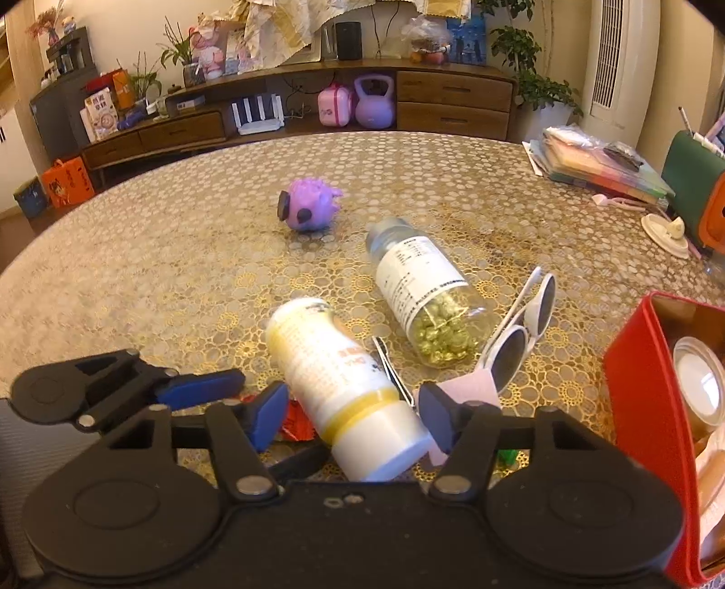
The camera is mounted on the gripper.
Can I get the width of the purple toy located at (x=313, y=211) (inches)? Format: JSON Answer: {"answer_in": 2.2}
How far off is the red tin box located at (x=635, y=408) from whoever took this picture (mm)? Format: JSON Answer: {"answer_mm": 144}
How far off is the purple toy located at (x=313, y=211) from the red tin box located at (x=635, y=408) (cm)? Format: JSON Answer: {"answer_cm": 28.6}
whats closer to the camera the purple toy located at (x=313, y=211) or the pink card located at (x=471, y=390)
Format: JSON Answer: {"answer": "pink card"}
